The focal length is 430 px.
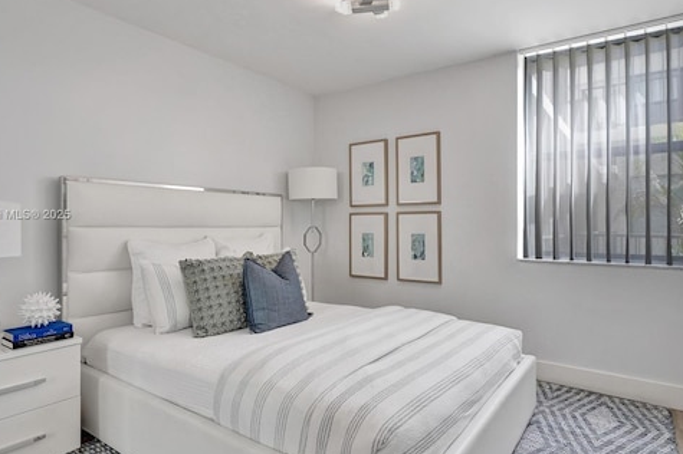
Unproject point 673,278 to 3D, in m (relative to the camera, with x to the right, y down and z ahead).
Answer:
(2.21, 0.34, 2.84)

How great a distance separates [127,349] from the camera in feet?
7.52

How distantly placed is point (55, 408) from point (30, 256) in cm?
86

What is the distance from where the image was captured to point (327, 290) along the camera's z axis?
4.53 metres

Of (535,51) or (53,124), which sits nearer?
(53,124)

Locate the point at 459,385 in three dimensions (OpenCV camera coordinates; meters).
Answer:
(0.49, 0.66, 1.80)

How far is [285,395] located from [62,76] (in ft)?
7.73

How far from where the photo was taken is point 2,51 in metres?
2.36

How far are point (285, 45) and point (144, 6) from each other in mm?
1002

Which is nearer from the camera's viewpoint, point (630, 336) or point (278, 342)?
point (278, 342)

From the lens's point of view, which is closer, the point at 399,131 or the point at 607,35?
the point at 607,35

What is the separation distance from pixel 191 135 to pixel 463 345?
2.51 metres

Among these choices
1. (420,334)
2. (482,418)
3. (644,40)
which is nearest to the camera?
(482,418)

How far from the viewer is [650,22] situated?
2.86 m

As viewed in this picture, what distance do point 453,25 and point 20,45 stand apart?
105 inches

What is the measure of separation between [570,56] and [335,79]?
200 centimetres

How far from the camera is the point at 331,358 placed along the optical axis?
189 centimetres

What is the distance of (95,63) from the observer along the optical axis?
2763mm

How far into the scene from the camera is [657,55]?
289cm

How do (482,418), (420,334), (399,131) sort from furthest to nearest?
(399,131), (420,334), (482,418)

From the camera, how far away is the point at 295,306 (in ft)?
8.78

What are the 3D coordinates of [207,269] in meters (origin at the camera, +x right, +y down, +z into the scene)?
(-0.79, 0.25, 2.56)

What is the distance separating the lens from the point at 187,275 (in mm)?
2523
